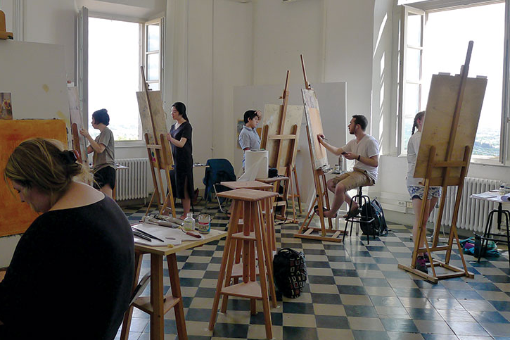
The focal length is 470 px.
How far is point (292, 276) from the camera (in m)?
3.506
